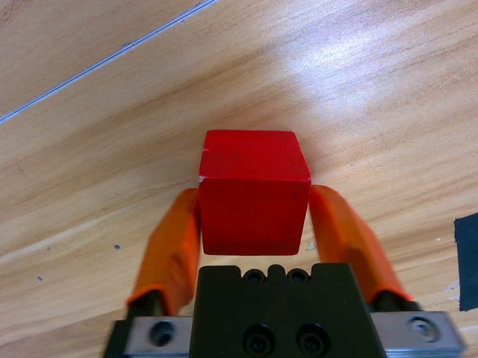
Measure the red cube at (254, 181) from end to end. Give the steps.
Physical span: about 5.4 cm
Edges: (254, 130), (254, 254)
Span in pixels = 254 - 130 = 124 px
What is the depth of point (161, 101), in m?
0.127
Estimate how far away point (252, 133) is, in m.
0.132
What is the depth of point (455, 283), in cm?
20.0
